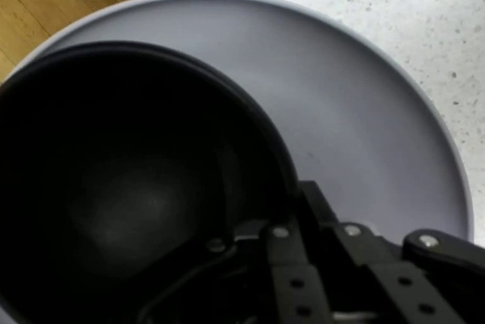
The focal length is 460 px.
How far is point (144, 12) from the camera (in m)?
0.206
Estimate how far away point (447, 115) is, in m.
0.226
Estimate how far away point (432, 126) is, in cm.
21.8
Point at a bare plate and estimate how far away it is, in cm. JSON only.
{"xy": [352, 113], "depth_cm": 22.3}
